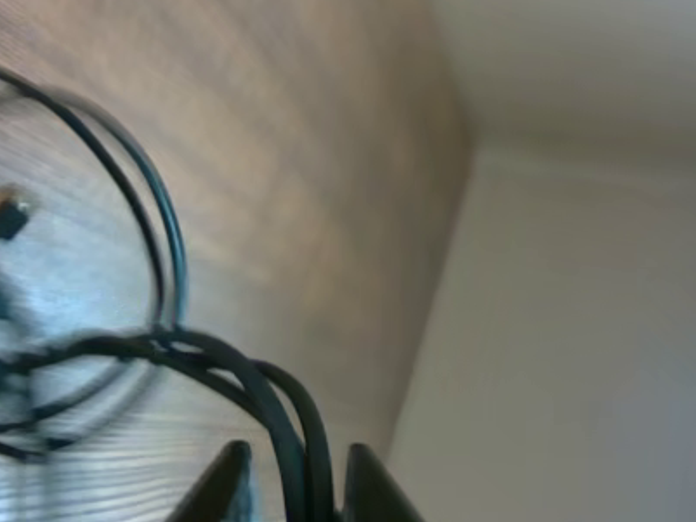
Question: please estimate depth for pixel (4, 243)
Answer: 10.2 inches.

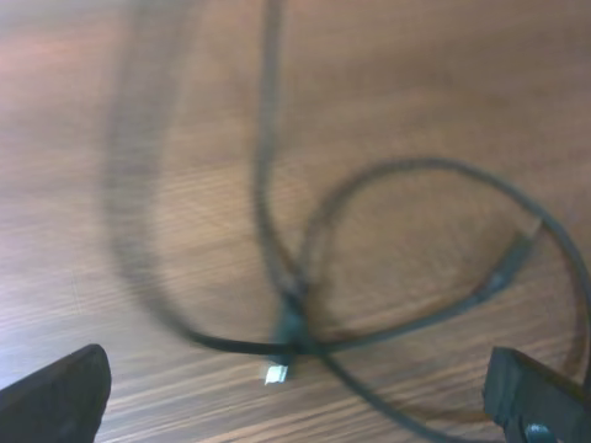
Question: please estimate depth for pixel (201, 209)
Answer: 7.6 inches.

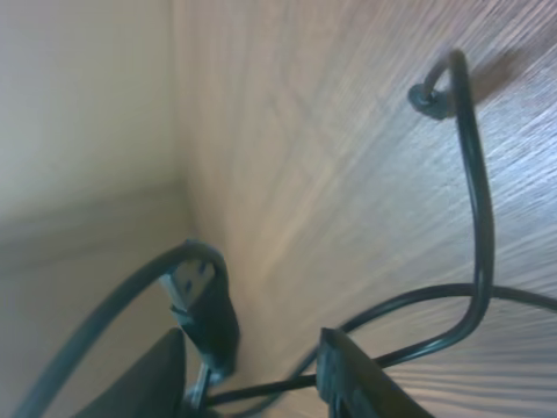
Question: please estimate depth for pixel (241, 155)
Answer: 16.7 inches.

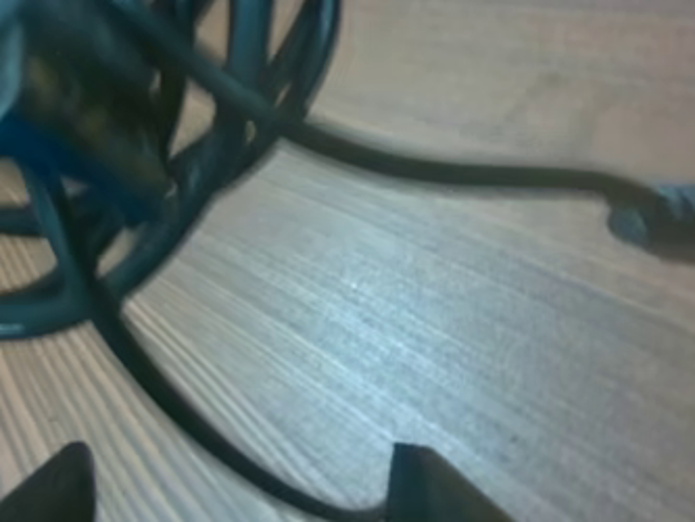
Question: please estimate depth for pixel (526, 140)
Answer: 13.1 inches.

